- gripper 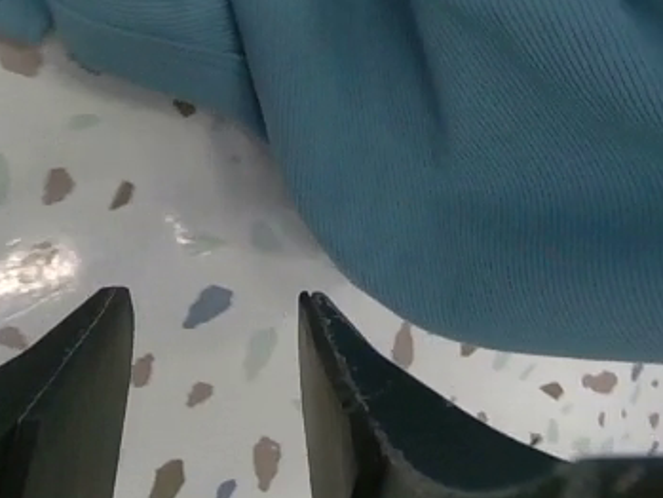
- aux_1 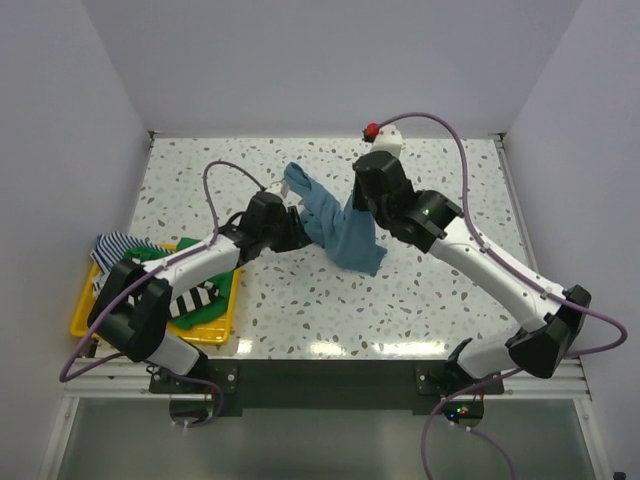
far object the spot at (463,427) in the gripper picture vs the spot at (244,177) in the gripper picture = the spot at (244,177) in the gripper picture
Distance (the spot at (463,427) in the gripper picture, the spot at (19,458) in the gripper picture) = 4.7 centimetres
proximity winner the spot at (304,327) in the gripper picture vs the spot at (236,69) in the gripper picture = the spot at (304,327) in the gripper picture
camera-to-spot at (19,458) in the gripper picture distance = 7.3 centimetres
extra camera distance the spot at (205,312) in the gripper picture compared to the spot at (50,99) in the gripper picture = 4.6 centimetres
